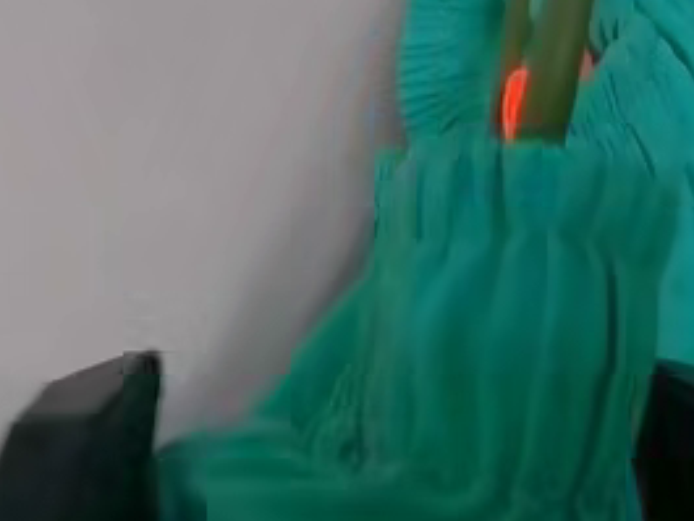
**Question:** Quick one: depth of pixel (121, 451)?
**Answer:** In camera coordinates, pixel (121, 451) has a depth of 7.7 cm.

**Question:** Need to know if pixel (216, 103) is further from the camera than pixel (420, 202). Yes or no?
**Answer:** Yes.

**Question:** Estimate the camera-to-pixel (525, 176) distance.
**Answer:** Along the camera's viewing axis, pixel (525, 176) is 8.6 cm out.

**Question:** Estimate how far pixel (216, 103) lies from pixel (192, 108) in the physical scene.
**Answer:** distance from pixel (192, 108) to pixel (216, 103) is roughly 0.6 cm

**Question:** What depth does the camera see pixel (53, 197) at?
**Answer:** From where the picture was taken, pixel (53, 197) is about 24.9 cm away.

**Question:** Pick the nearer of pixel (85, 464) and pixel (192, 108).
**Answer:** In this photo, of pixel (85, 464) and pixel (192, 108), the one closer to the camera is pixel (85, 464).

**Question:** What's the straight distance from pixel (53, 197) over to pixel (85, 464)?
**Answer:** A straight line from pixel (53, 197) to pixel (85, 464) would be 18.7 cm long.

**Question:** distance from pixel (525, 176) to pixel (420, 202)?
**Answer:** As the crow flies, pixel (525, 176) to pixel (420, 202) is 0.9 cm.

